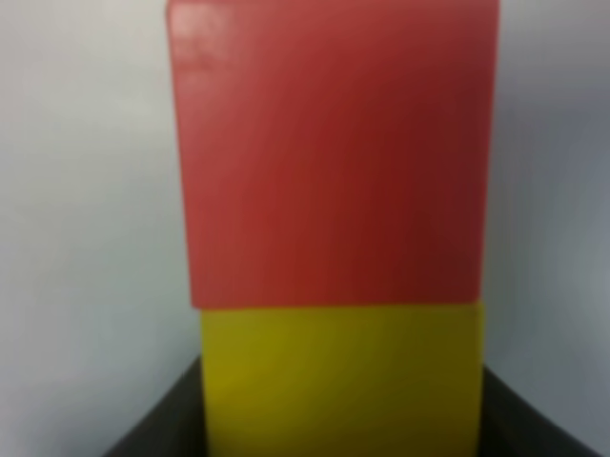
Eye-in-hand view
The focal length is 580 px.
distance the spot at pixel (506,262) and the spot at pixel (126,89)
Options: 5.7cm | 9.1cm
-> 9.1cm
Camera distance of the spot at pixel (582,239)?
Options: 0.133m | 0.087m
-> 0.133m
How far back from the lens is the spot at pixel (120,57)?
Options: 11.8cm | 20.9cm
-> 11.8cm
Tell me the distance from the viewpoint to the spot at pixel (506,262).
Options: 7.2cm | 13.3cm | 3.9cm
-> 13.3cm
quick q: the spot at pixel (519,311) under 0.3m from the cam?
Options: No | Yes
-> Yes
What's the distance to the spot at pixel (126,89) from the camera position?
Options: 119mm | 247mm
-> 119mm
